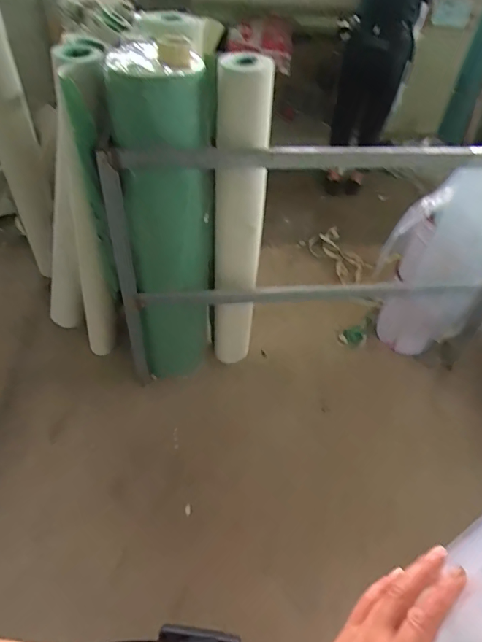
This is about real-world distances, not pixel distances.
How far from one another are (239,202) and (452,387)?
4.408ft

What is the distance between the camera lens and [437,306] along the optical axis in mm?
1886

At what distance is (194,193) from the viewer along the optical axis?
4.196 feet

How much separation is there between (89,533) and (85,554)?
0.063m

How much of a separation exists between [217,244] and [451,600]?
53.05 inches

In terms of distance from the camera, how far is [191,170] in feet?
4.034

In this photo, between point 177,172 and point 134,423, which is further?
point 134,423

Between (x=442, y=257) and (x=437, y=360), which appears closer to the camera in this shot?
(x=442, y=257)

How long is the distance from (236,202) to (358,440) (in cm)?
124.3

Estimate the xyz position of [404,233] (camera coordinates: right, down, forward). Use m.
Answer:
(0.696, -0.375, 1.805)

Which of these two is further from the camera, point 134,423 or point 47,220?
point 47,220

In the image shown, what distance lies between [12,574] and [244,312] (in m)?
1.267

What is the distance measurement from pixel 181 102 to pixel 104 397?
3.837 feet

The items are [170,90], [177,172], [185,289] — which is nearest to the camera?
[170,90]

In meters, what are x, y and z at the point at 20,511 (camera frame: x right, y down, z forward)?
(-0.807, 0.697, 1.553)

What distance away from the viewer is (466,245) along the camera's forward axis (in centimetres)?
163.7

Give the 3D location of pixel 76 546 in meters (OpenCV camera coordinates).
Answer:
(-0.565, 0.773, 1.453)

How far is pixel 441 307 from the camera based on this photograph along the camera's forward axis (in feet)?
6.171

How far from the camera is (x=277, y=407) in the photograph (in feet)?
6.673

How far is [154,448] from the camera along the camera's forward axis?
1.633 meters

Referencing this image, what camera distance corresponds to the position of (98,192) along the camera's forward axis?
3.873 ft

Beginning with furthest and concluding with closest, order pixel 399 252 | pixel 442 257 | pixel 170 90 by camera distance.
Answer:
pixel 399 252
pixel 442 257
pixel 170 90

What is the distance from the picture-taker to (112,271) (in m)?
1.539
